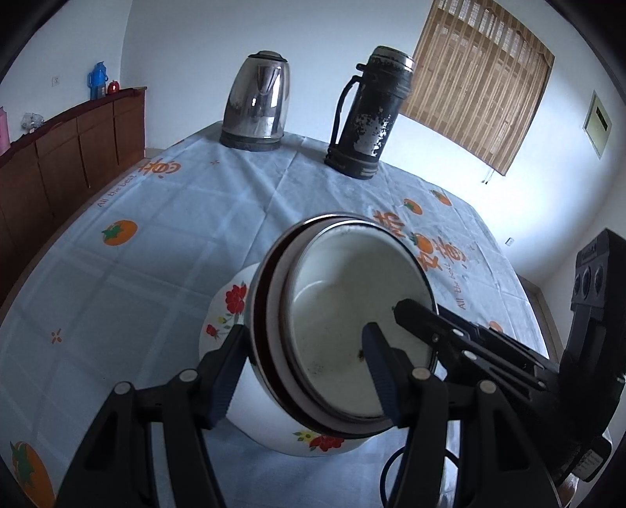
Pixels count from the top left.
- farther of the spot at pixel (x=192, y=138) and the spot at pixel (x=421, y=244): the spot at pixel (x=192, y=138)
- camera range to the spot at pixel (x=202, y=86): 1401 millimetres
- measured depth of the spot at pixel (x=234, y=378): 87 millimetres
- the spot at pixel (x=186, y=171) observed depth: 382 millimetres
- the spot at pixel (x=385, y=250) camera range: 147 millimetres
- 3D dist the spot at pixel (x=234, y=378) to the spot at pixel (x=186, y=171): 418 millimetres
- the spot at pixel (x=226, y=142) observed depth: 494 millimetres
